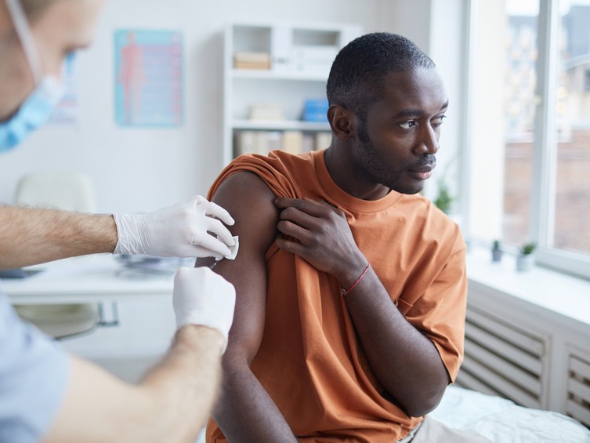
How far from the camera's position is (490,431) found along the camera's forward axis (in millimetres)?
1467

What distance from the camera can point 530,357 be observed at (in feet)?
6.71

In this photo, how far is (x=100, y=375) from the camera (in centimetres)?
61

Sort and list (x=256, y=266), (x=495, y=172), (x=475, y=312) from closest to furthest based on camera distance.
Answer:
(x=256, y=266) → (x=475, y=312) → (x=495, y=172)

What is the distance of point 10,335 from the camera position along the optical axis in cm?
56

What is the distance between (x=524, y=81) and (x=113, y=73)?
8.64 feet

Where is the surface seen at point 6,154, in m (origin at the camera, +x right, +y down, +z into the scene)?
(-1.89, -0.44, 3.64)

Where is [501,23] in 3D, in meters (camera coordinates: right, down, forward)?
(1.13, -1.09, 2.98)

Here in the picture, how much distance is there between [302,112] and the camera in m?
3.93

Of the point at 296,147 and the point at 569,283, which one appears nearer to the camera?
the point at 569,283

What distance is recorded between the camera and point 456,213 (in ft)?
11.0

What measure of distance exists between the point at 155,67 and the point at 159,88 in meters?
0.14

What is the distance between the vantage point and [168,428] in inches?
25.4

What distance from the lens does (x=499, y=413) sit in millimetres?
1578

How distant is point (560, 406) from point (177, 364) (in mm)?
1699

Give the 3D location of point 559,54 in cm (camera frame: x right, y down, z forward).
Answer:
(122, -77, 251)

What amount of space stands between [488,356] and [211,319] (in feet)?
5.84

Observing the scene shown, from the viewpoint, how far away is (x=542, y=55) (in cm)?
256

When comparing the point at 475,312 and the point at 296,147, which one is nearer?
the point at 475,312

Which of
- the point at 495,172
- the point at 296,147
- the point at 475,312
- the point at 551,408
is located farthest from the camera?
the point at 296,147

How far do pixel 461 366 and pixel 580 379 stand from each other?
2.47ft

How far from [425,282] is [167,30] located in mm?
3132

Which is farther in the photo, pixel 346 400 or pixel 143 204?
pixel 143 204
